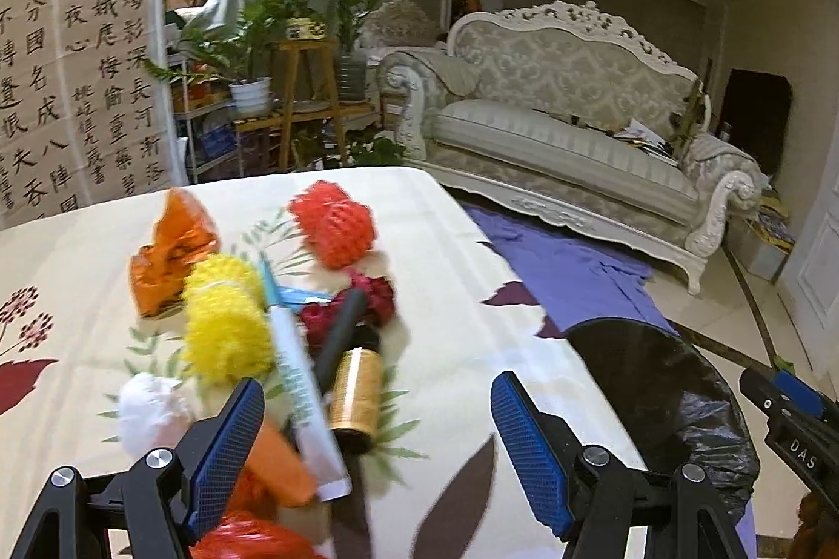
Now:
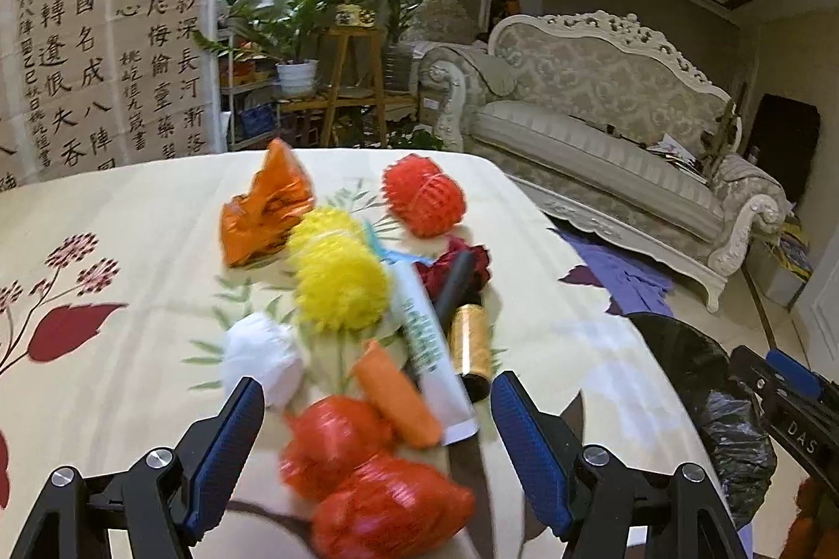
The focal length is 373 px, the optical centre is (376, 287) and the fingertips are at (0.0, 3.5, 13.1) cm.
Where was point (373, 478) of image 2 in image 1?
[226, 539]
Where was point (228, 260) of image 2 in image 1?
[141, 311]
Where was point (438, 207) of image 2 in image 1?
[342, 237]
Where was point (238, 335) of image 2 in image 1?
[125, 396]
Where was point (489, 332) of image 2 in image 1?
[384, 375]
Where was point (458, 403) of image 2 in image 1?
[330, 461]
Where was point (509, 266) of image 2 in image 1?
[425, 292]
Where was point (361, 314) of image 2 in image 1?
[247, 364]
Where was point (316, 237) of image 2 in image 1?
[201, 289]
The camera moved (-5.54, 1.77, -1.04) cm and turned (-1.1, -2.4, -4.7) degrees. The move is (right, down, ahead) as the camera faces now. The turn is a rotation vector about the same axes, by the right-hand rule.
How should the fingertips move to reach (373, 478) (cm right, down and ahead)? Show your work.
Match in image 1: (226, 539)
Lens distortion: too large to triangulate
Depth by eye ≈ 11.0 cm
Right of the camera ≈ -0.1 cm
Down from the camera ≈ 6.2 cm
Offset = (right, down, depth) − fingertips = (-0.1, 6.2, 11.0) − (0.0, 3.5, 13.1) = (-0.1, 2.7, -2.1) cm
Between the fingers? no
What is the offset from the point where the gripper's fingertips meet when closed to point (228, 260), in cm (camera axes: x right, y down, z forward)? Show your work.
Match in image 1: (141, 311)
Lens distortion: too large to triangulate
Depth by eye ≈ 24.1 cm
Right of the camera ≈ -10.1 cm
Down from the camera ≈ -1.8 cm
Offset = (right, down, depth) − fingertips = (-10.1, -1.8, 24.1) − (0.0, 3.5, 13.1) = (-10.1, -5.3, 11.0) cm
Between the fingers? no
